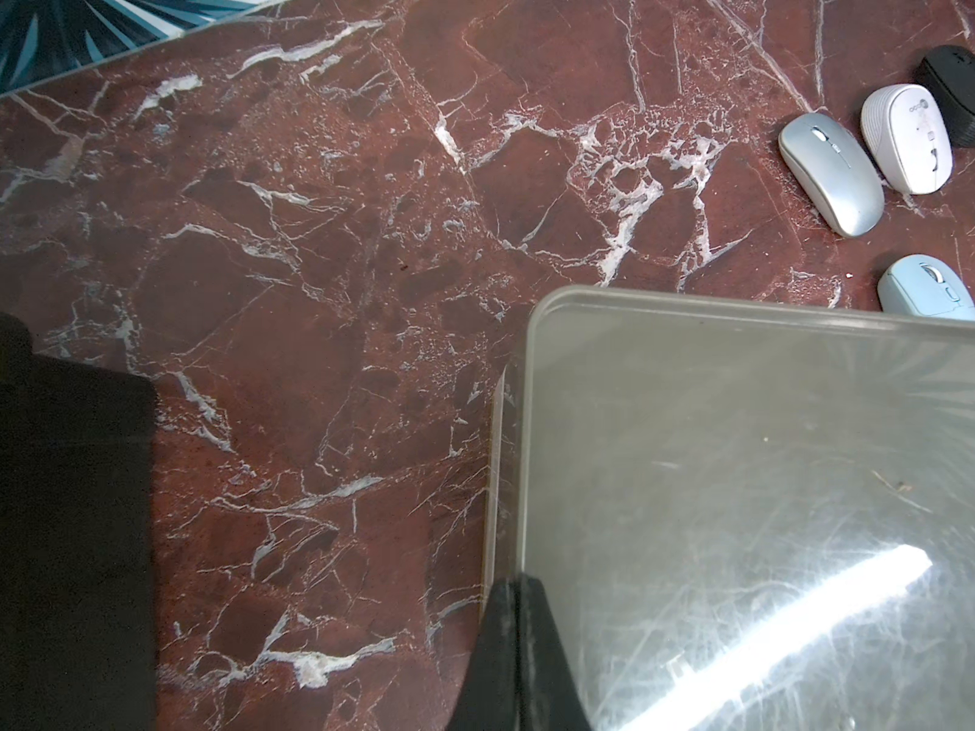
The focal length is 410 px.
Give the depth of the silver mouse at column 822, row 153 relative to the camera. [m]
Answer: The silver mouse at column 822, row 153 sits about 0.350 metres away.
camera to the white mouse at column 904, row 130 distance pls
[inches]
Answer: Somewhere near 14.1 inches.
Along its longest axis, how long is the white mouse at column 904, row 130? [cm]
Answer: Maybe 9.4 centimetres.
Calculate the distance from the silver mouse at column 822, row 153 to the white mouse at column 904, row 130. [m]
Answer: Approximately 0.080 metres.
